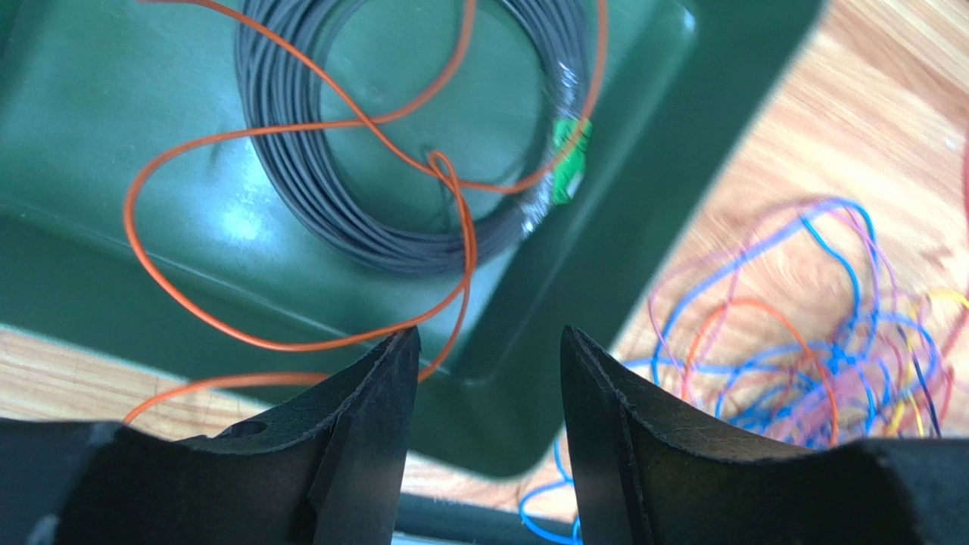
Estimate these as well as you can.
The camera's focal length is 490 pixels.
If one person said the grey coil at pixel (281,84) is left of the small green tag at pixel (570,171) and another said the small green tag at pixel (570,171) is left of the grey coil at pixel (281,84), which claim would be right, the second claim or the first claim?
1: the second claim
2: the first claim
2: the first claim
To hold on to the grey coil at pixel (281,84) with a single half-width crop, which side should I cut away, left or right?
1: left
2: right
2: right
